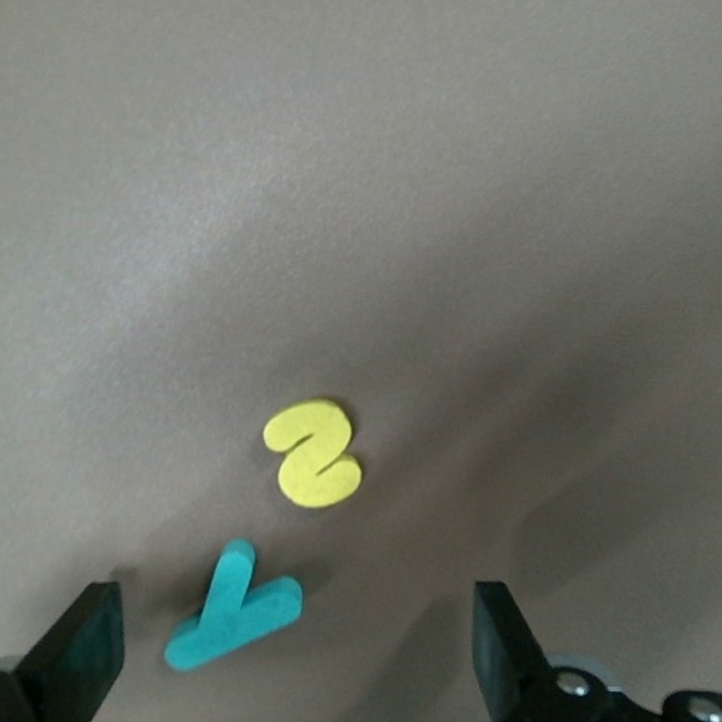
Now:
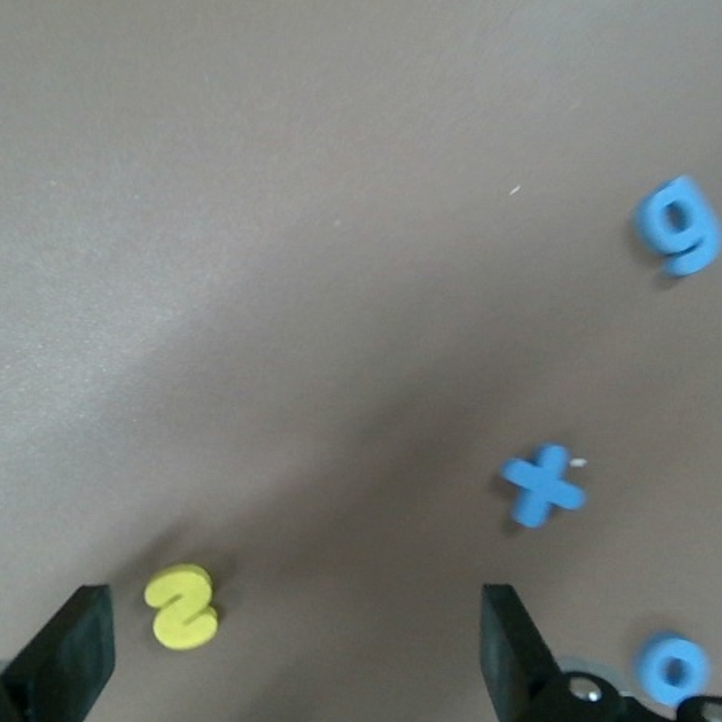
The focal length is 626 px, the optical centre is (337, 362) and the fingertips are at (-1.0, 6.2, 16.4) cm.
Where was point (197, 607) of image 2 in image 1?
[333, 451]
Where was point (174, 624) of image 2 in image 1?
[304, 474]
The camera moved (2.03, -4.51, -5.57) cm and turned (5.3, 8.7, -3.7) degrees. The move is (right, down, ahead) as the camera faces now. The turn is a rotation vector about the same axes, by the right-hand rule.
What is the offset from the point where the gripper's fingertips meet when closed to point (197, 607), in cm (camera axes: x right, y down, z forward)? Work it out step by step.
Match in image 1: (333, 451)
Lens distortion: small
With the camera's turn undone = (333, 451) rotated by (-5.3, -8.7, 3.7) degrees = (228, 509)
Shift in y = 509 - 607 = -98 px
Pixels from centre = 509 - 362 = 147 px
Depth = (focal length * move down - pixels from centre * move ahead) / shift = (626 * (-4.51) - 147 * (-5.57)) / (-98) = (-2823.26 - (-818.79)) / (-98) = -2004.47 / (-98) = 20.5 cm
Right of the camera = (x - centre x) * depth / focal length = (197 - 337) * 20.5 / 626 = -4.6 cm
Down from the camera = (y - centre y) * depth / focal length = (607 - 362) * 20.5 / 626 = 8.0 cm
From the fingertips = (right, down, depth) - fingertips = (-4.6, 8.0, 20.5) - (-1.0, 6.2, 16.4) = (-3.6, 1.8, 4.1) cm
Between the fingers? no
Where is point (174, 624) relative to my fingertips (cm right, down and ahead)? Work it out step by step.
Match in image 1: (304, 474)
Lens distortion: small
With the camera's turn undone = (304, 474) rotated by (-5.3, -8.7, 3.7) degrees = (196, 532)
Shift in y = 532 - 624 = -92 px
Pixels from centre = 532 - 362 = 170 px
Depth = (focal length * move down - pixels from centre * move ahead) / shift = (626 * (-4.51) - 170 * (-5.57)) / (-92) = (-2823.26 - (-946.9)) / (-92) = -1876.36 / (-92) = 20.4 cm
Right of the camera = (x - centre x) * depth / focal length = (174 - 337) * 20.4 / 626 = -5.3 cm
Down from the camera = (y - centre y) * depth / focal length = (624 - 362) * 20.4 / 626 = 8.5 cm
From the fingertips = (right, down, depth) - fingertips = (-5.3, 8.5, 20.4) - (-1.0, 6.2, 16.4) = (-4.3, 2.3, 4.0) cm
Between the fingers? no
